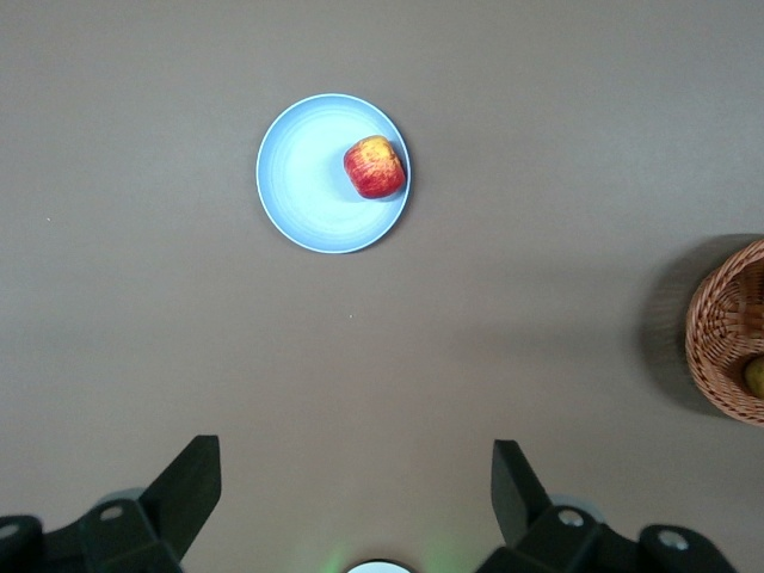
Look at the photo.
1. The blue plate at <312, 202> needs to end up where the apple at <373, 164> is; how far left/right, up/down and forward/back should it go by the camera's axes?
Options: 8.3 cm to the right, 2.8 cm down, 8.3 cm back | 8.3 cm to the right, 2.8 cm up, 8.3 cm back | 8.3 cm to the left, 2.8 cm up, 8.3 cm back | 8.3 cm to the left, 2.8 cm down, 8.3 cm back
8.3 cm to the right, 2.8 cm up, 8.3 cm back
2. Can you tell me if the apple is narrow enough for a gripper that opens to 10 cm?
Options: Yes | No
Yes
